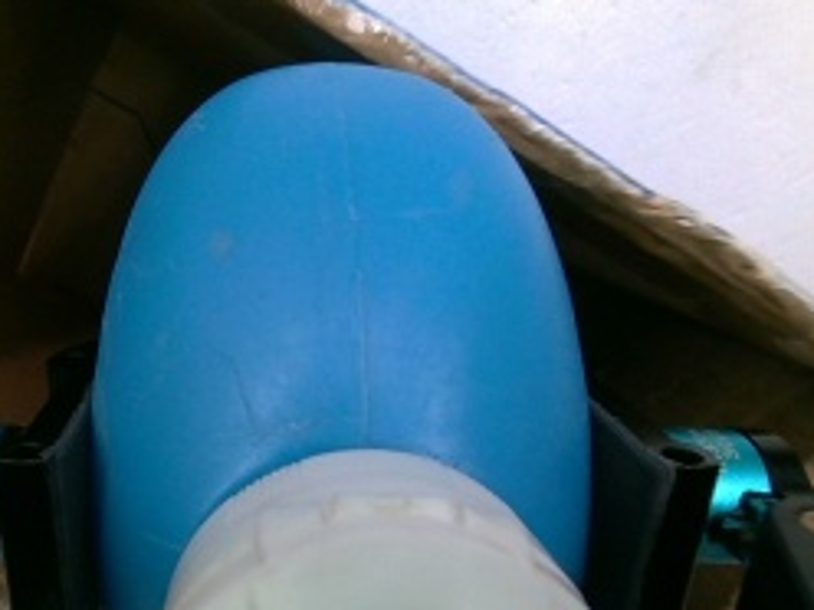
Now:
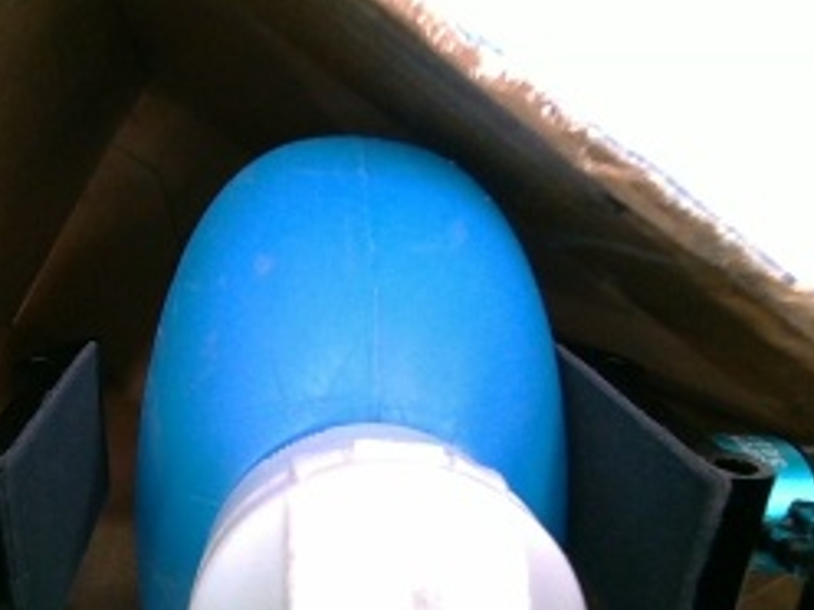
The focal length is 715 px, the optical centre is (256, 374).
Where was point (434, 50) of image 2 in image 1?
[305, 15]
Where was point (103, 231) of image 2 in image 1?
[92, 176]
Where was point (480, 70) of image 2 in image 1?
[346, 27]
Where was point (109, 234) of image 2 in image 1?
[98, 178]
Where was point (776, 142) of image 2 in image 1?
[763, 20]
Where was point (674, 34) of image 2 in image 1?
out of view
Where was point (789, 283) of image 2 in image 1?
[644, 199]
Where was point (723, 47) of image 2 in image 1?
out of view
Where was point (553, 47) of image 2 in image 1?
out of view
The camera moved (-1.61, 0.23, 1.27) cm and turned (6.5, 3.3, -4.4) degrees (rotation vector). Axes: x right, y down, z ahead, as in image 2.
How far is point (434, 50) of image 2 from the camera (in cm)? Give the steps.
Same point in image 1: (305, 15)
Lens distortion: small
With the camera's turn undone = (305, 15) rotated by (-6.5, -3.3, 4.4) degrees = (285, 115)
Shift in x = 285 − 434 = -149 px
Pixels from centre = 285 − 256 = 29 px
Depth = (focal length × move right − pixels from centre × move ahead) ÷ shift = (715 × (-1.61) − 29 × 1.27) ÷ (-149) = (-1151.15 − 36.83) ÷ (-149) = -1187.98 ÷ (-149) = 8.0 cm
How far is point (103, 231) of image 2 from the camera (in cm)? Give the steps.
Same point in image 1: (92, 176)
Lens distortion: small
With the camera's turn undone = (92, 176) rotated by (-6.5, -3.3, 4.4) degrees = (65, 246)
Shift in x = 65 − 103 = -38 px
Pixels from centre = 65 − 256 = -191 px
Depth = (focal length × move right − pixels from centre × move ahead) ÷ shift = (715 × (-1.61) − (-191) × 1.27) ÷ (-38) = (-1151.15 − (-242.57)) ÷ (-38) = -908.58 ÷ (-38) = 23.9 cm
